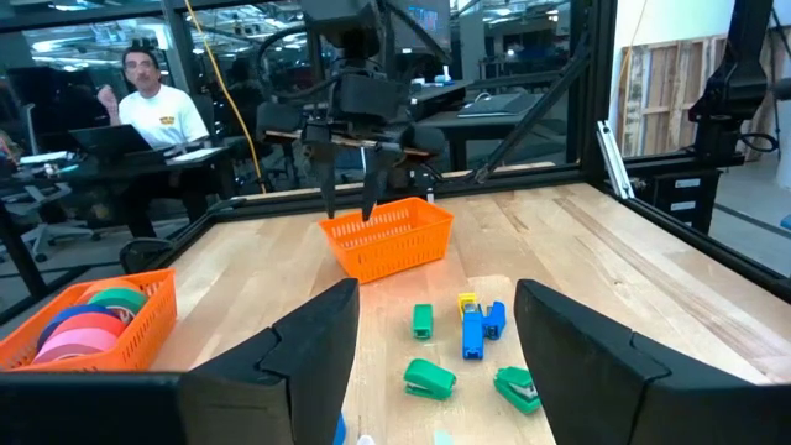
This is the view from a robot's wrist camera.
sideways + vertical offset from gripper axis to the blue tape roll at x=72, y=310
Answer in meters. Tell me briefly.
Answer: You'd move 0.324m left and 0.149m down.
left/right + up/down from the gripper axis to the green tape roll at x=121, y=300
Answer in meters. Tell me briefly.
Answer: You'd move 0.293m left and 0.153m down.
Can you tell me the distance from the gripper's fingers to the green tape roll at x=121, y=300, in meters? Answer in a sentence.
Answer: Measured at the fingertips, my distance to the green tape roll at x=121, y=300 is 0.419m.
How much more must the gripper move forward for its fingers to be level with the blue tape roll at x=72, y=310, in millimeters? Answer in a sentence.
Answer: The fingertips would draw even with the blue tape roll at x=72, y=310 after a forward move of 231mm.
